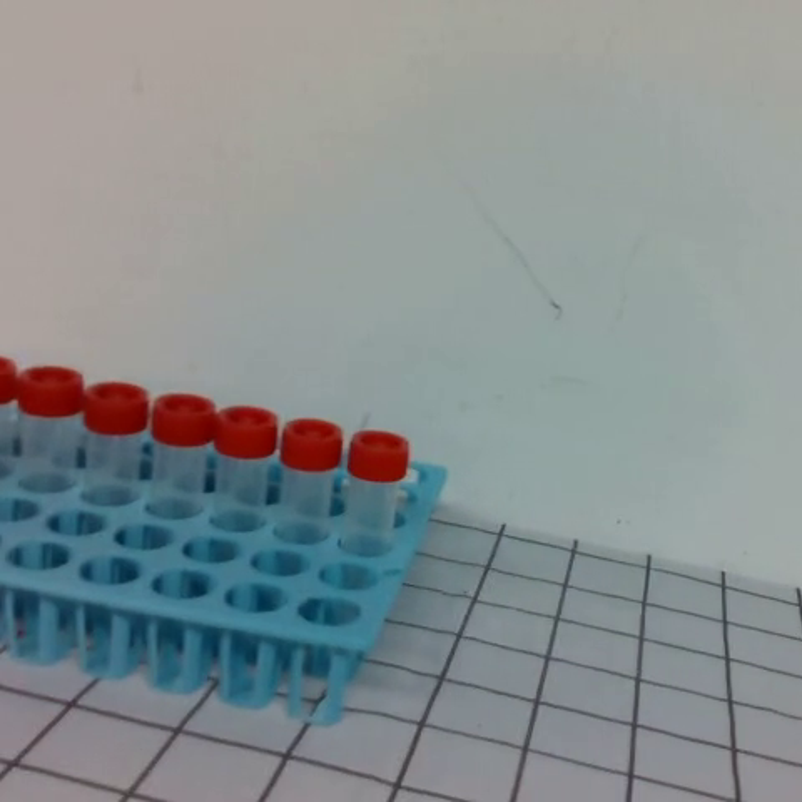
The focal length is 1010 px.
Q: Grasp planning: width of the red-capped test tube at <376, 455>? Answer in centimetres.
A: 2.7
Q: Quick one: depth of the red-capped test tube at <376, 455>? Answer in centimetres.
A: 53.0
